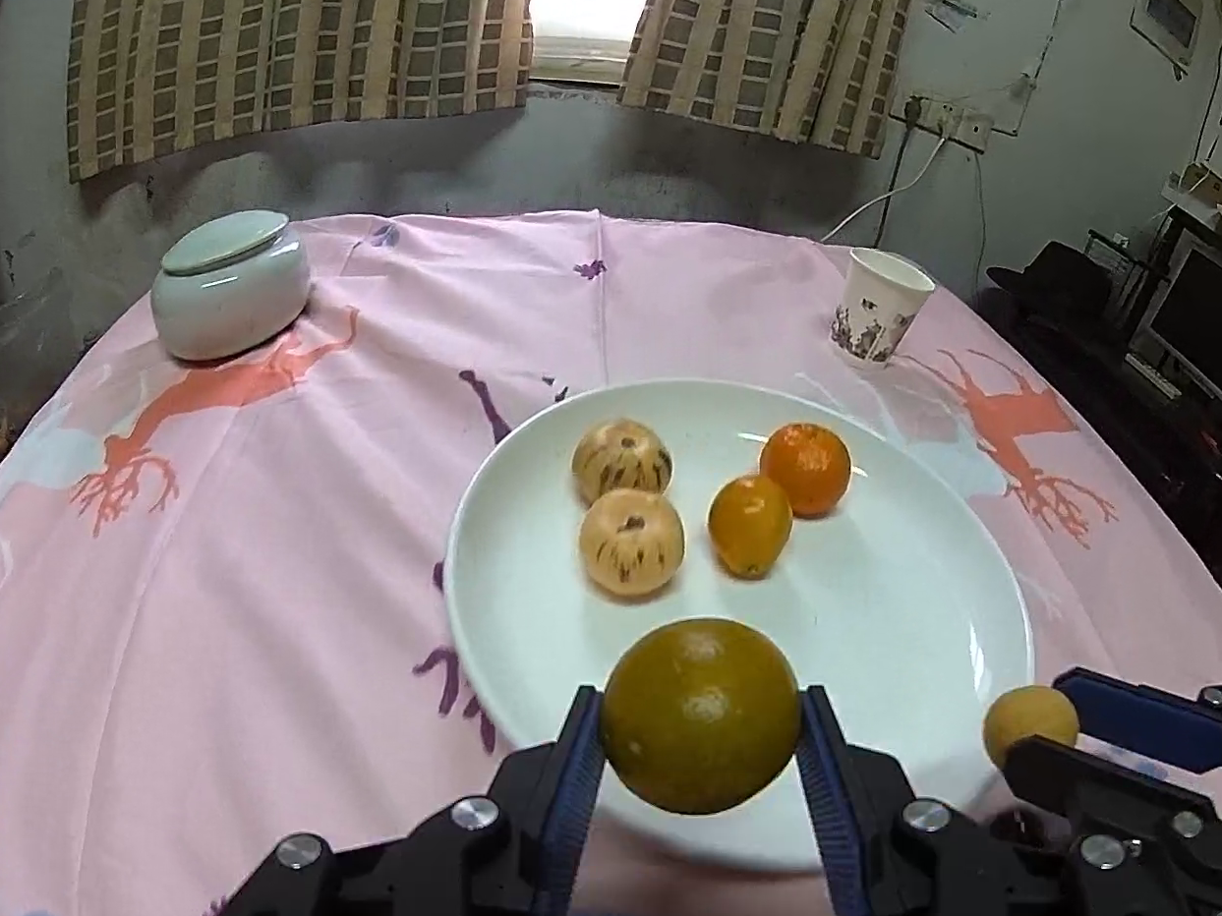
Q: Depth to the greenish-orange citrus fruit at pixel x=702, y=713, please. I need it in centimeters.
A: 10.2 cm
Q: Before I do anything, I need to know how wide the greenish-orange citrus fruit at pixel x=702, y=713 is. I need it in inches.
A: 1.5 in
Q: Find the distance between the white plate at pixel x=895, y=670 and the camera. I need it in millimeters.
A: 251 mm
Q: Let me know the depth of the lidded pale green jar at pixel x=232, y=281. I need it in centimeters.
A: 29.3 cm
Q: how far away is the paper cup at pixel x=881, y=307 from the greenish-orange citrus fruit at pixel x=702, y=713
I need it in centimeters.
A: 39.7 cm
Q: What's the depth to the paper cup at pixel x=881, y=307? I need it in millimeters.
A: 412 mm
